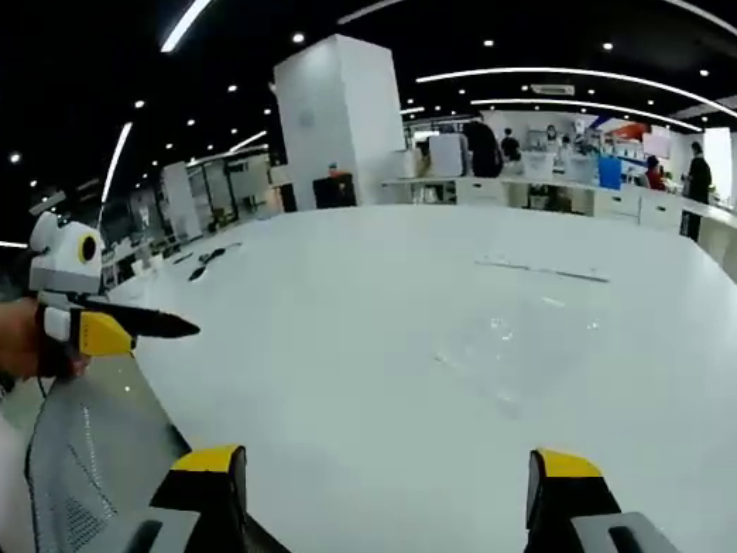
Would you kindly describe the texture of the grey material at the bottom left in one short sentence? It has a mesh-like texture with many tiny holes.
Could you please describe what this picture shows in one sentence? A wide-angle view shows a gripper with black and yellow fingers over a large white table with a clear plastic item on it, while a hand holds a similar device at the left and people are in the room behind.
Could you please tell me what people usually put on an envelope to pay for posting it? A postage stamp
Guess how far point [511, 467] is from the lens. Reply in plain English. Measured from the camera, point [511, 467] is 0.18 m away.
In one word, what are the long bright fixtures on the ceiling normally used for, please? Lighting
